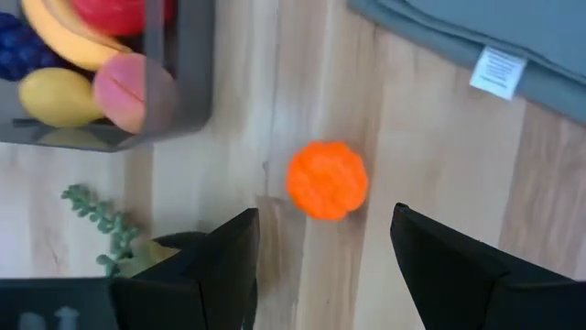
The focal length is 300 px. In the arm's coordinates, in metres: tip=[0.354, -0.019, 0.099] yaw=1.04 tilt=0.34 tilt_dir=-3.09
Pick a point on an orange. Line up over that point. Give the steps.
Orange: at (328, 180)
Going straight down, the gripper lands at: (335, 192)
Offset right in the picture ≈ -0.004 m
Offset up in the picture ≈ 0.007 m
Picture right, in the arm's axes = (cos(yaw), sin(yaw)) = (cos(1.04), sin(1.04)) = (0.506, 0.862)
Picture up, in the arm's axes = (-sin(yaw), cos(yaw)) = (-0.862, 0.506)
Move = offset right · picture right + offset up · picture up = -0.004 · (0.506, 0.862) + 0.007 · (-0.862, 0.506) = (-0.008, 0.000) m
Target = tip + move = (0.354, -0.019) + (-0.008, 0.000) = (0.346, -0.019) m
Length of the move = √((-0.008)² + 0.000²) = 0.008 m
Lined up to begin with (within 0.02 m)? 0.008 < 0.02, so yes
